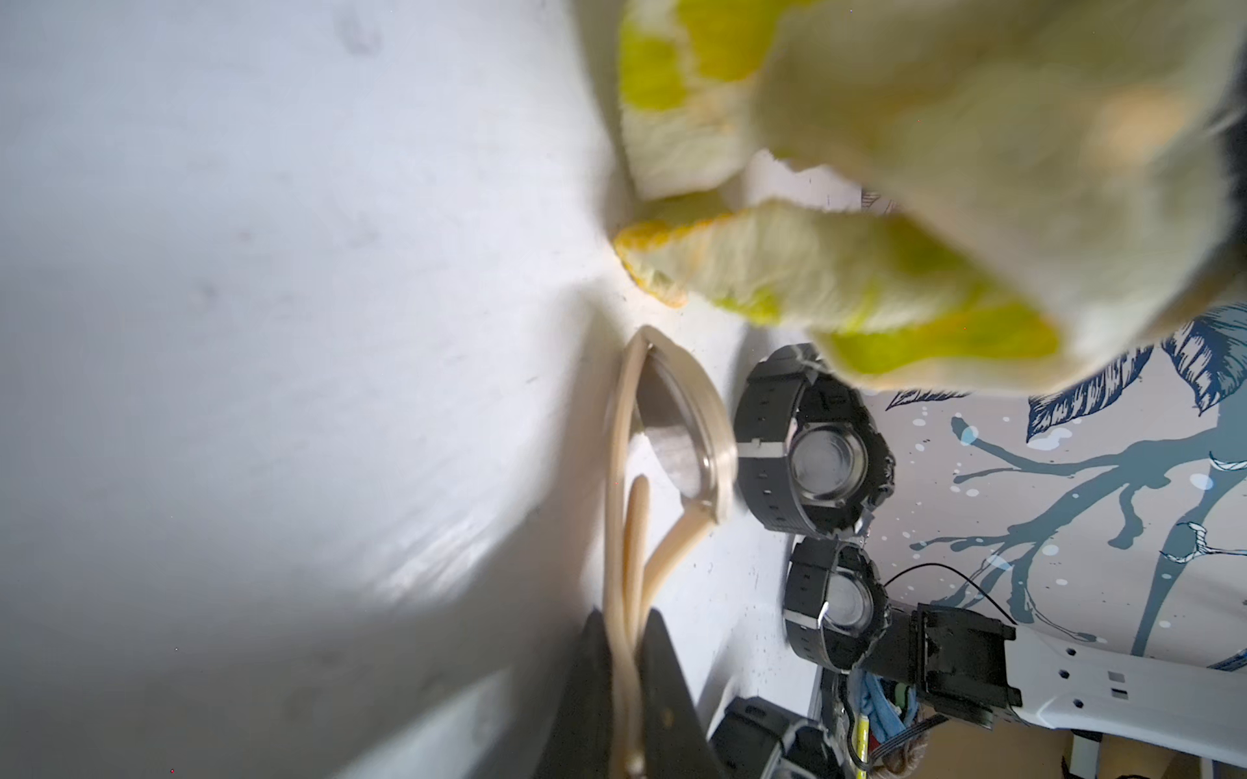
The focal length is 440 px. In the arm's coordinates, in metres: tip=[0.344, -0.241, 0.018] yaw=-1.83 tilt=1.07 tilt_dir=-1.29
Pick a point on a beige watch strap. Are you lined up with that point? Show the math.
Beige watch strap: pixel (637, 533)
Going straight down, the gripper lands at: (582, 614)
Gap right in the picture ≈ -0.005 m (as if seen from straight overhead; perspective puts the point's pixel right of the landing spot)
Gap up in the picture ≈ 0.022 m
Picture right, in the arm's axes = (cos(yaw), sin(yaw)) = (cos(-1.83), sin(-1.83)) = (-0.256, -0.967)
Picture up, in the arm's axes = (-sin(yaw), cos(yaw)) = (0.967, -0.256)
Move = gap right * picture right + gap up * picture up = -0.005 * (-0.256, -0.967) + 0.022 * (0.967, -0.256) = (0.023, -0.001) m
New position = tip + move = (0.344, -0.241) + (0.023, -0.001) = (0.367, -0.242) m
Length of the move = sqrt(0.023^2 + (-0.001)^2) = 0.023 m
Lined up (within 0.02 m)? 0.023 >= 0.02, so no
